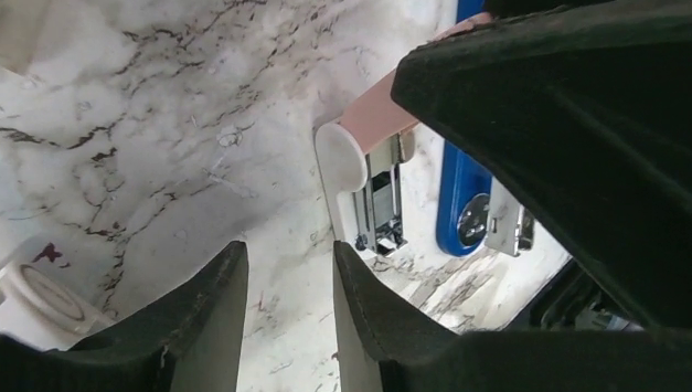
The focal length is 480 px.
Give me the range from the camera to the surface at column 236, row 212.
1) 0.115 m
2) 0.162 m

2

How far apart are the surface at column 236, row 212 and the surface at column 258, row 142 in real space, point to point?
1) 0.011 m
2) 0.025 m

2

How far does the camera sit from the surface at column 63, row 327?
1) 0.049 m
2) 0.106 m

2

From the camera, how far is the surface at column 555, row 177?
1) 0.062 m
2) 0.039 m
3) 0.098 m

3

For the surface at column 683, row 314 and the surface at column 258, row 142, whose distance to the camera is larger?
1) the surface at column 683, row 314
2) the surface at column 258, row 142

2

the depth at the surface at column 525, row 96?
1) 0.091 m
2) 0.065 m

1

